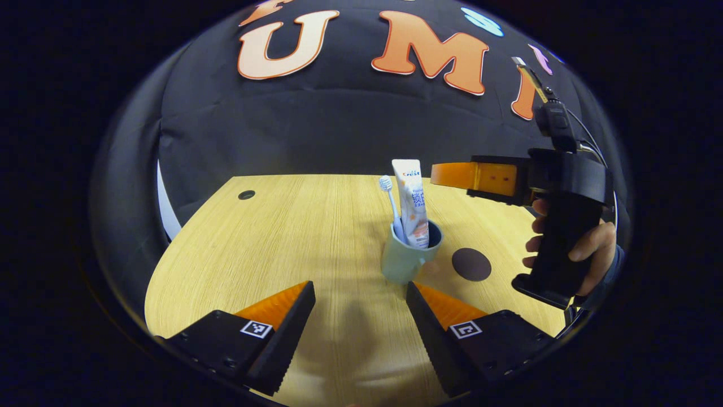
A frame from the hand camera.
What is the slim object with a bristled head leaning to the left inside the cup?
It is a toothbrush.
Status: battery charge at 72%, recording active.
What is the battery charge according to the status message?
72%
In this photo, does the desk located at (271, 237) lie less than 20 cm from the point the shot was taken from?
No.
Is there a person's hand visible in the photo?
Yes, a hand is visible at the right side.
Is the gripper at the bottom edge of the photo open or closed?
The gripper is open.
